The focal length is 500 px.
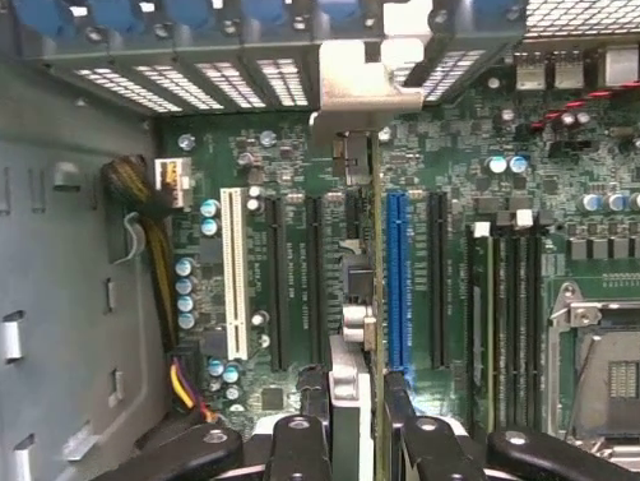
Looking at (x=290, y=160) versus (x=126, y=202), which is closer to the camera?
(x=126, y=202)

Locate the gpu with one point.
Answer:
(356, 305)

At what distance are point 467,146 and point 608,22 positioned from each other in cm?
7.9

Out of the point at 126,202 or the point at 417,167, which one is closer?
the point at 126,202

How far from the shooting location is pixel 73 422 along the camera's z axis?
177mm

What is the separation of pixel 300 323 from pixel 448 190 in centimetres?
10.2

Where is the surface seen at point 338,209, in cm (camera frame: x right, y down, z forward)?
(0.9, -1.6, 25.6)

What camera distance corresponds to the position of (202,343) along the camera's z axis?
264mm

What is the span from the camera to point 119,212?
0.215 metres

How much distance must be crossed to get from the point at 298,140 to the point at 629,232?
6.81 inches

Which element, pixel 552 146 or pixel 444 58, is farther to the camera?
pixel 552 146

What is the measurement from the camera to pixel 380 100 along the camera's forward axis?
12.2 cm

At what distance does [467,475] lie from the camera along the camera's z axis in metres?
0.087

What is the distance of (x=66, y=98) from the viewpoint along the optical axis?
17.6cm

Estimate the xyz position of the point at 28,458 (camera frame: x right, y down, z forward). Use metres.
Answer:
(-0.087, 0.065, 0.148)

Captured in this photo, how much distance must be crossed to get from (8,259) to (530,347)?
0.232 metres

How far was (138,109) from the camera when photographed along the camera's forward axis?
22.5 cm

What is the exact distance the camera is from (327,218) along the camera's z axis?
0.843 ft
